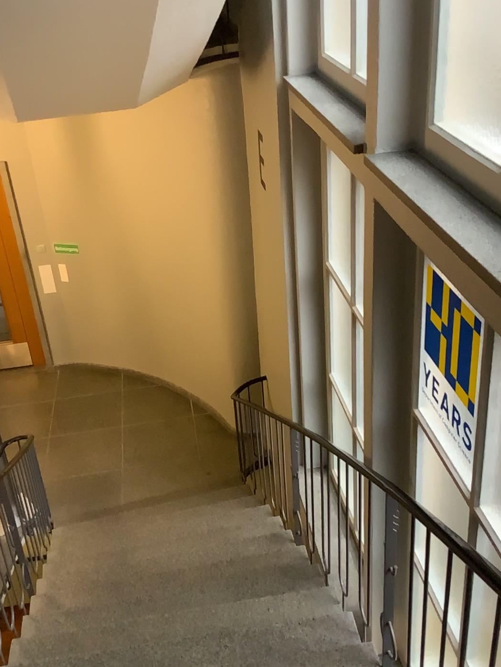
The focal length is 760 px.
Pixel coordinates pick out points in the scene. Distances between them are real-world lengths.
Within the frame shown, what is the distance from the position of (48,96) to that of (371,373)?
253 cm

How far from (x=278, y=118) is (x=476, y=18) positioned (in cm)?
248

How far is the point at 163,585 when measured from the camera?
14.0 feet

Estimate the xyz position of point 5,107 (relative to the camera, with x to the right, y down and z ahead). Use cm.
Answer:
(-144, -133, 447)

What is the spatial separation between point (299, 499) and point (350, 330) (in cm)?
150

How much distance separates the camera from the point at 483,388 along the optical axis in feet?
8.46

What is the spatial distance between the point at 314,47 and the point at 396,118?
64.8 inches

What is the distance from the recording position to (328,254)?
4.31m

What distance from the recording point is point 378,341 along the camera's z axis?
10.8ft

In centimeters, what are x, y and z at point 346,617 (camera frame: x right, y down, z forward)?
(44, 129, 347)

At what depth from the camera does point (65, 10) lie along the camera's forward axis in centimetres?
325

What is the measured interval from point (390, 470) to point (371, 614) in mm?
661

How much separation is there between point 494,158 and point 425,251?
357 millimetres

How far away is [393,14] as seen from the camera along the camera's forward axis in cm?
265

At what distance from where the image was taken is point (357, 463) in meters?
3.60

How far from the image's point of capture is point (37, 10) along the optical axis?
3210mm

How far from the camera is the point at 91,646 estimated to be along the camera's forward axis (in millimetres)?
3550

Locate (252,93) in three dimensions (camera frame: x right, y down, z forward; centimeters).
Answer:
(2, -157, 495)
